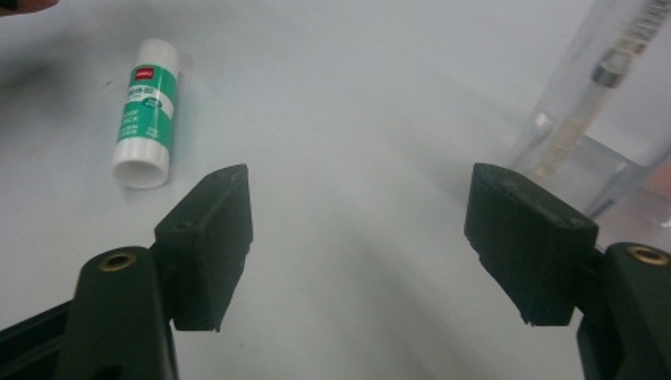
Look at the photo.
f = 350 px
(1) Estimate depth: the glue stick at <144, 111>. Roughly is fine.
Solution: 18 cm, roughly.
(2) Estimate depth: the surface at <386, 339>. Roughly is fine.
Solution: 14 cm, roughly.
(3) Estimate depth: the surface at <391, 273>. Roughly is fine.
Solution: 15 cm, roughly.
(4) Estimate depth: the surface at <352, 43>. Roughly is fine.
Solution: 24 cm, roughly.
(5) Estimate depth: the surface at <195, 167>. Roughly is fine.
Solution: 19 cm, roughly.
(6) Estimate depth: the surface at <195, 32>. Roughly is fine.
Solution: 26 cm, roughly.
(7) Quick one: depth of the surface at <442, 198>? Roughly is fine.
Solution: The surface at <442, 198> sits about 17 cm away.
(8) Estimate the distance from the camera to the surface at <211, 238>. Roughly is fine.
Solution: The surface at <211, 238> sits about 7 cm away.
